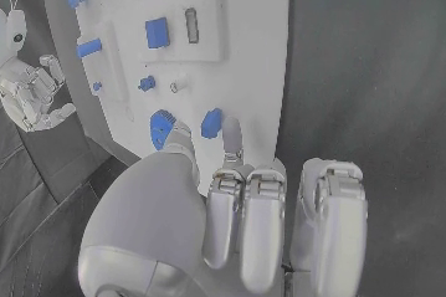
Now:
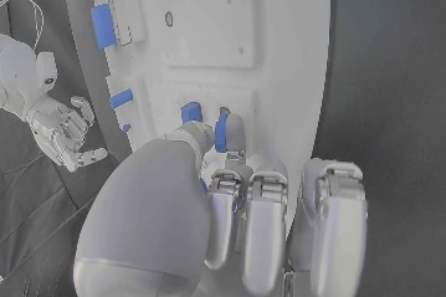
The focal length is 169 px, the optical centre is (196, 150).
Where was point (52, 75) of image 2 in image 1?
[21, 31]
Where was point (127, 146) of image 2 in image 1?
[100, 116]
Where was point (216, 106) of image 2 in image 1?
[181, 10]
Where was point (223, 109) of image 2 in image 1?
[188, 10]
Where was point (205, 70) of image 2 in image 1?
out of view
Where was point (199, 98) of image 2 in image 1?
[165, 12]
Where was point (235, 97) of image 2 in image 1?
out of view
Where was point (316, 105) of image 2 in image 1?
out of view
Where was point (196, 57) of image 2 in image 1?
out of view
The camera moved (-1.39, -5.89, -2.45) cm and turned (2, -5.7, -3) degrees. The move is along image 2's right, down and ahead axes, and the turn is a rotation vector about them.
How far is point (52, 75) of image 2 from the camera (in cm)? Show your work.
Same point in image 1: (21, 31)
Lens distortion: too large to triangulate
Estimated depth ≈ 22.0 cm
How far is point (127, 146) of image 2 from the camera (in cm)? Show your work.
Same point in image 1: (100, 116)
Lens distortion: too large to triangulate
Estimated depth ≈ 44.5 cm
